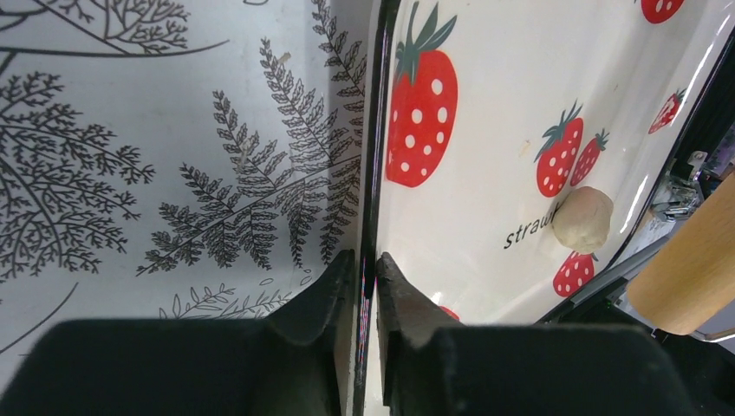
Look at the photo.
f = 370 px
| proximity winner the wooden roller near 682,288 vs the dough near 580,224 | wooden roller |
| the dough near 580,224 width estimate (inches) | 1.5 |
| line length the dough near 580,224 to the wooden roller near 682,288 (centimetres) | 6.6 |
